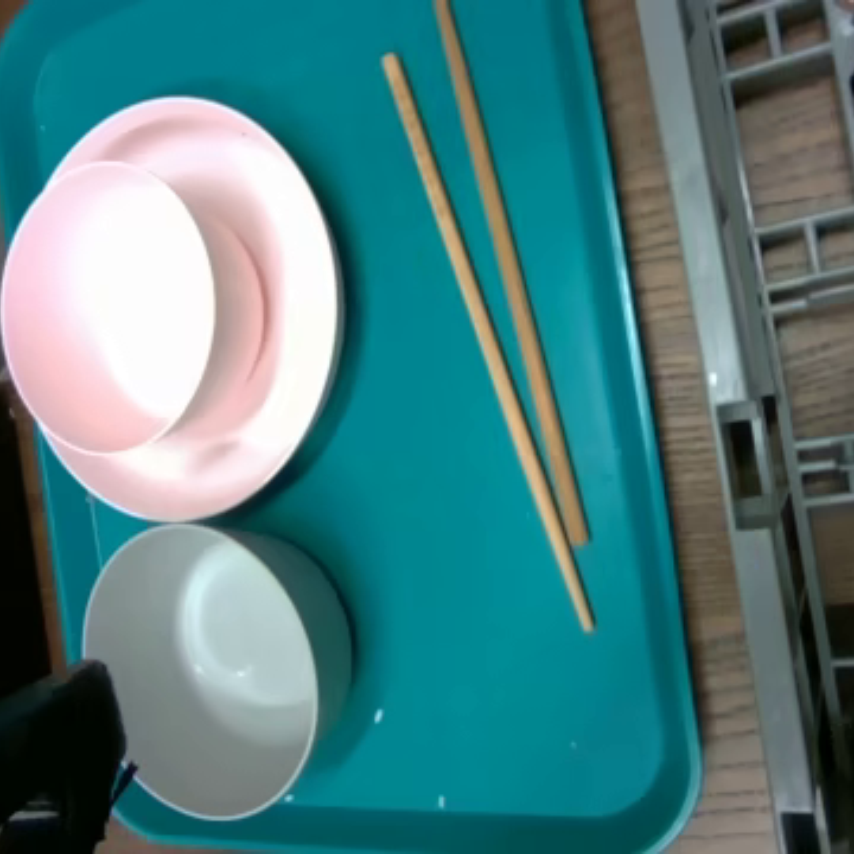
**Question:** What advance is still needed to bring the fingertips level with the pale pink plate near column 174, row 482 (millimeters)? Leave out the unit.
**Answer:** 238

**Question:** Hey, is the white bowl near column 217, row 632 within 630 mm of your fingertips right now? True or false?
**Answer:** True.

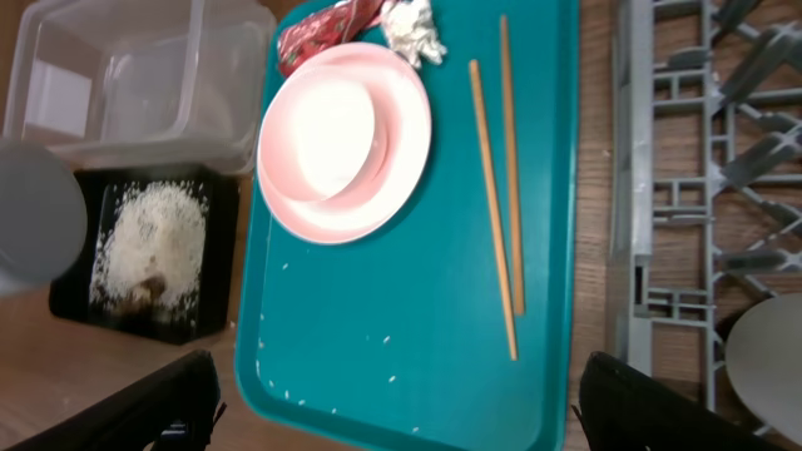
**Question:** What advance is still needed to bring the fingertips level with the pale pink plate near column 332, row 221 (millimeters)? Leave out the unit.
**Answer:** 269

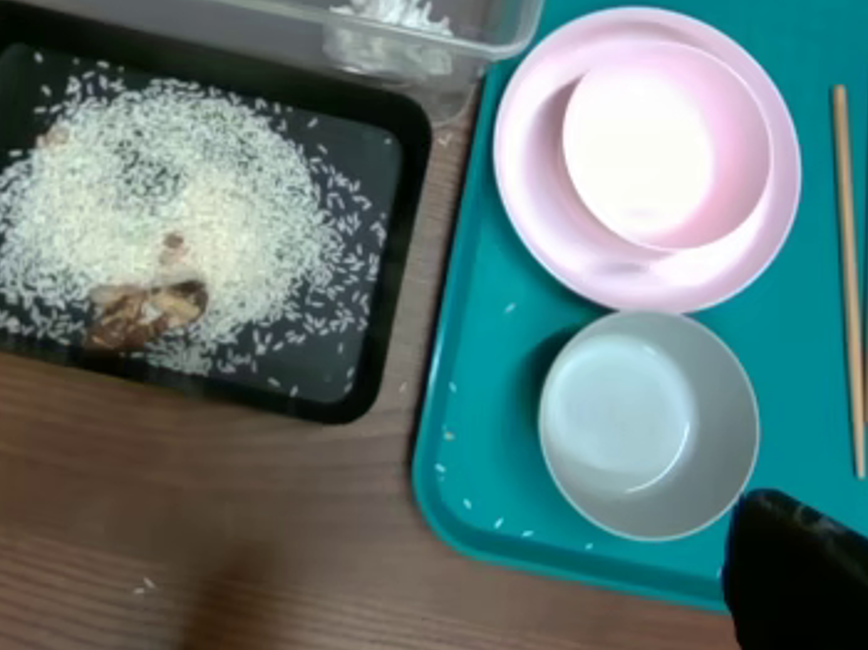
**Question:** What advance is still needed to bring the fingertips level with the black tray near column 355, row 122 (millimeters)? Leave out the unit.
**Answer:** 393

